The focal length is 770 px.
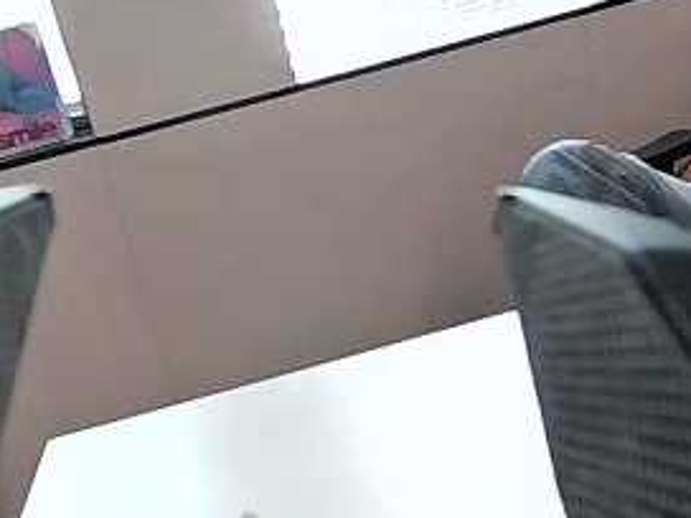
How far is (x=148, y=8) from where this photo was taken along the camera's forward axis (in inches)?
67.54

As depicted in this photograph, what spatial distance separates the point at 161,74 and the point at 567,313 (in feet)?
5.88

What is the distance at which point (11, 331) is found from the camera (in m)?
0.09

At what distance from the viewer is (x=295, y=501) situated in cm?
73.1

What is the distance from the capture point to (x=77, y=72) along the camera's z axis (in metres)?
1.73

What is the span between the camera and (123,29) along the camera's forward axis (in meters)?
1.72

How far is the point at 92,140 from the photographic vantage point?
68.90 inches

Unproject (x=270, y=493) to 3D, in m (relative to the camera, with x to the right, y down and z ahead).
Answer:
(-0.072, 0.220, 0.746)

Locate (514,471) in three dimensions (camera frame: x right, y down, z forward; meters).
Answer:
(0.143, 0.182, 0.714)

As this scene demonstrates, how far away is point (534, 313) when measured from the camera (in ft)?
0.32

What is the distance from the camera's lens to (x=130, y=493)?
0.79 meters

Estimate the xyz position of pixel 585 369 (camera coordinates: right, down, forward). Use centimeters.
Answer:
(2.4, 1.1, 8.4)

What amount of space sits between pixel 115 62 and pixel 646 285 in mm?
1818

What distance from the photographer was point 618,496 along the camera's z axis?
0.264 feet

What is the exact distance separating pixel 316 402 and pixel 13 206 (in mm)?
808
